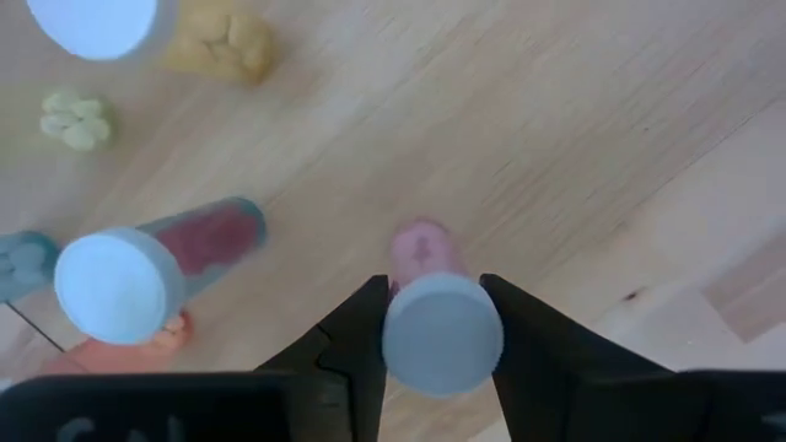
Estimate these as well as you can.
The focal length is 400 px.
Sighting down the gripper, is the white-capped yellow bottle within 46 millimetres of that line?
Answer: No.
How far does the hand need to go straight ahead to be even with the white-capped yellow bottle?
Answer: 29 millimetres.
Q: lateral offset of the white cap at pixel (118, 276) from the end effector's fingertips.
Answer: Left: 70 millimetres.
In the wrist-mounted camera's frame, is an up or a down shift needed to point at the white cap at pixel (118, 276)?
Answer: Up.
